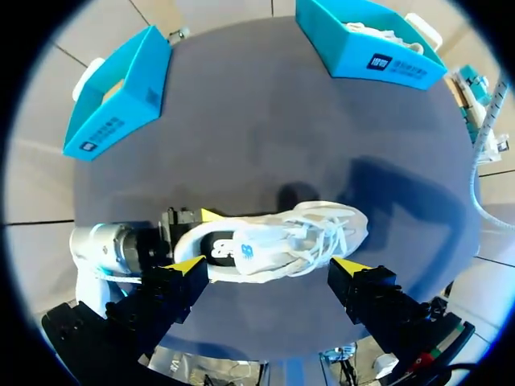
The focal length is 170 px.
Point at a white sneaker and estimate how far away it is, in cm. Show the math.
Pixel: (290, 243)
Opposite edges: (265, 215), (278, 278)
Span in the image = √((278 − 265)² + (278 − 215)²) = 64 px
Real span ≈ 7.9 cm
Depth = focal length × real span ÷ span in the image = 170 × 7.9 ÷ 64 = 21.0 cm
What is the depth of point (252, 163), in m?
0.295
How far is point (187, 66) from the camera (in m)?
0.312
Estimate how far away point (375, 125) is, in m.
0.284
